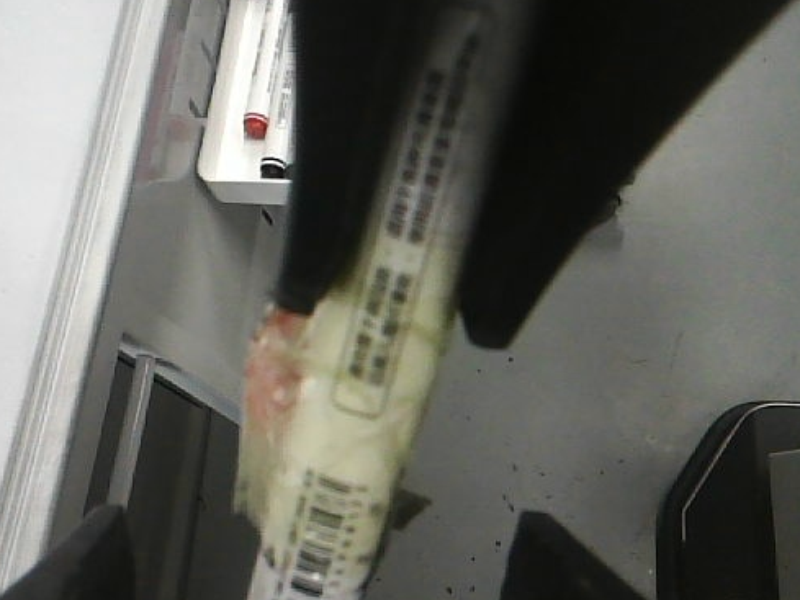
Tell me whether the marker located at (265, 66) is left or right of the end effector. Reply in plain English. Measured against the claw, the marker located at (265, 66) lies left.
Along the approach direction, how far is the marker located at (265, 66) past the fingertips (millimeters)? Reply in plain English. The along-axis distance from the fingertips to the marker located at (265, 66) works out to 409 millimetres.
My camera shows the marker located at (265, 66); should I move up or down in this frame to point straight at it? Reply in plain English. To line up on the marker located at (265, 66), the camera view shows the gripper should go up.
